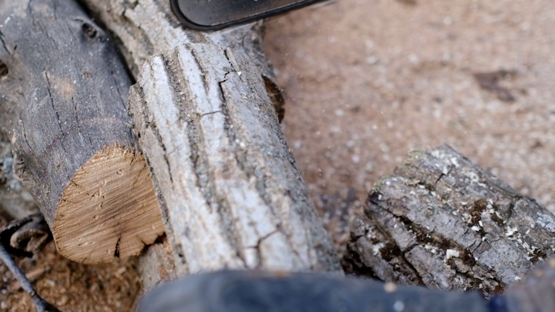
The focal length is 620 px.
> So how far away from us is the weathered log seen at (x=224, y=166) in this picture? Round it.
Around 49 cm.
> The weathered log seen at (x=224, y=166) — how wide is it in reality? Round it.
Around 11 cm.
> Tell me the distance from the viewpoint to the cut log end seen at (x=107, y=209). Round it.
Around 60 cm.
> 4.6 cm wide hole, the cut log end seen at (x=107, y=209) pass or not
No.
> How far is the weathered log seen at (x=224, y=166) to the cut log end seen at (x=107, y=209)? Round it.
Around 17 cm.
